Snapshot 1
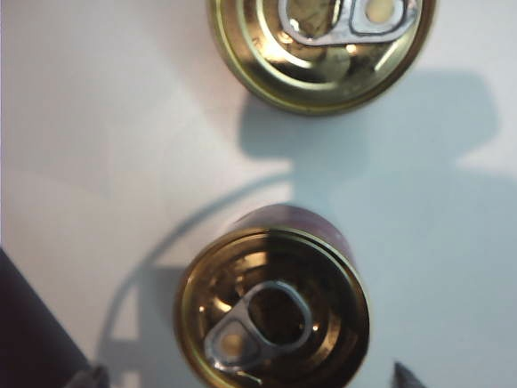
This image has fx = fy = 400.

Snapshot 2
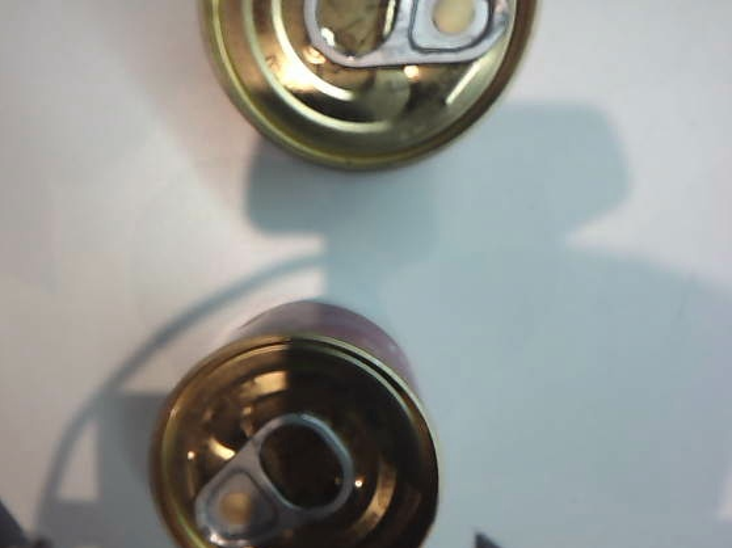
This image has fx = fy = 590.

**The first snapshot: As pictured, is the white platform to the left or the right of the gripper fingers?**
Left.

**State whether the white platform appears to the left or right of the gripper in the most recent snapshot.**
Left.

